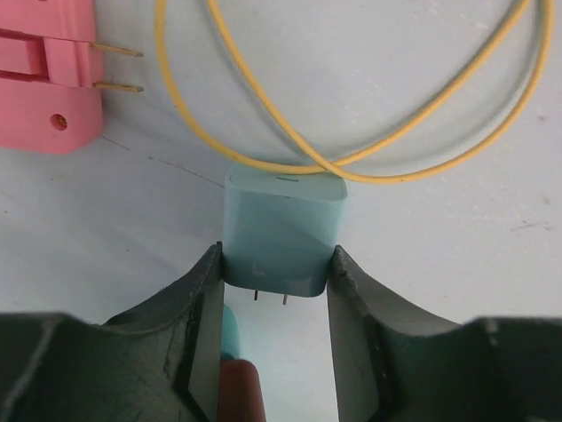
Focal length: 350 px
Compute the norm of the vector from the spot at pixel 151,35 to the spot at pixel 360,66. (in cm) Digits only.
7.6
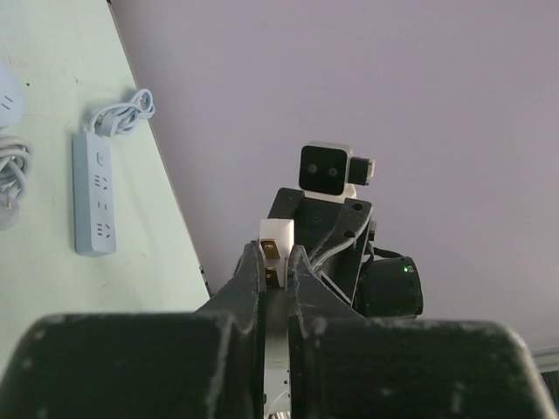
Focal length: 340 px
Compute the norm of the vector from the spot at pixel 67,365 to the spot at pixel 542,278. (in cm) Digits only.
94.3
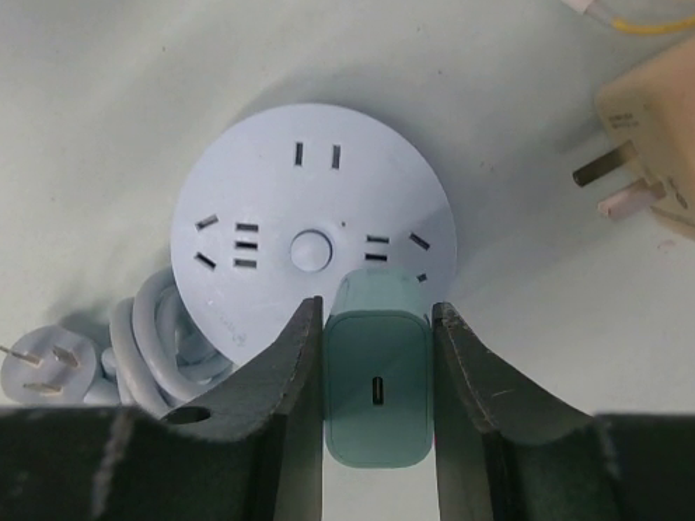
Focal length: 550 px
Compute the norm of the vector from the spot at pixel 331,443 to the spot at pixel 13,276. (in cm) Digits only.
18.9
